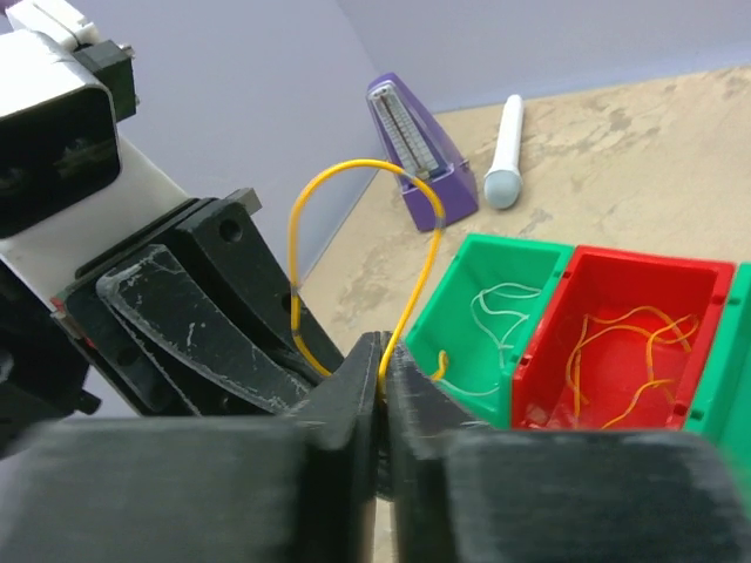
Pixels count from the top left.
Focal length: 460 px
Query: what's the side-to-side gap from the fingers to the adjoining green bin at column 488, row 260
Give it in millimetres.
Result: 113 mm to the right
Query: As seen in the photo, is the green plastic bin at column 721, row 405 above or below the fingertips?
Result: Below
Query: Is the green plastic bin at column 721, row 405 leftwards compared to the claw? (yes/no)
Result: No
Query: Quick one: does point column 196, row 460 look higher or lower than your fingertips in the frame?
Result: Lower
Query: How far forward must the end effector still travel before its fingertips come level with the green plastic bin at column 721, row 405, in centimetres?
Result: 5.6 cm
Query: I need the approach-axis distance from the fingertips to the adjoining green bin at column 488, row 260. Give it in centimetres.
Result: 26.0 cm
